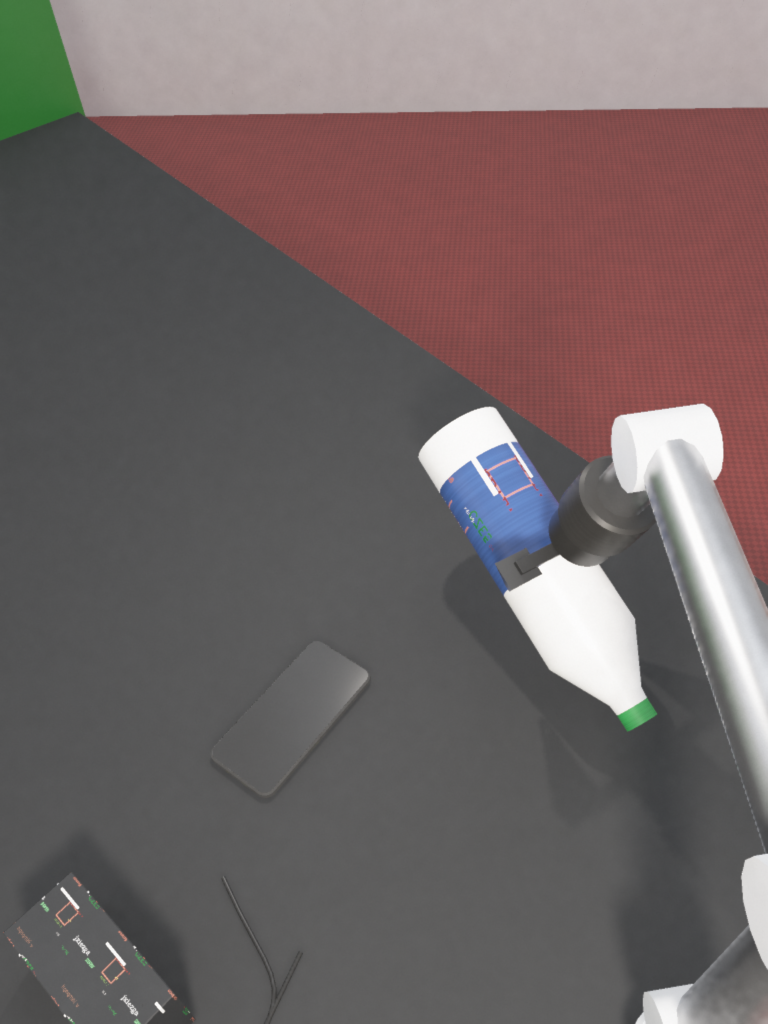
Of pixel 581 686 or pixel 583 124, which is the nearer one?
pixel 581 686

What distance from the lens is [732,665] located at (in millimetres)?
458

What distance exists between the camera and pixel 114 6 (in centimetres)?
320.5

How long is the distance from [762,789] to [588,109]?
3.323m

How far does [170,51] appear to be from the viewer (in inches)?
129.89

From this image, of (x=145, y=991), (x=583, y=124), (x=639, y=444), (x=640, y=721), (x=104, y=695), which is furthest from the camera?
(x=583, y=124)

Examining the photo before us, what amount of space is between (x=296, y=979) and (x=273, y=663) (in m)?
0.293

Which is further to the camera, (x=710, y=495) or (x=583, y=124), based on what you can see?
(x=583, y=124)

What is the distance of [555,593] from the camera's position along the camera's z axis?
2.585ft

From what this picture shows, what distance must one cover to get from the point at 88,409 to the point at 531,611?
26.79 inches

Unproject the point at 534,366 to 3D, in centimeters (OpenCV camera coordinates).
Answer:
(38.6, -37.3, 234.2)

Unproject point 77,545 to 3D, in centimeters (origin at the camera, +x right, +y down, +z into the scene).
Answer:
(-34.6, 3.8, 103.0)

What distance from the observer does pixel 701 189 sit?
286.7cm

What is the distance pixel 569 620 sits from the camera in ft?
2.562

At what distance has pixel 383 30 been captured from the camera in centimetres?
316.2

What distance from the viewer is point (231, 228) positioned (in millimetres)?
1468

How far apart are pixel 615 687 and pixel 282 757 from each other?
30.3cm
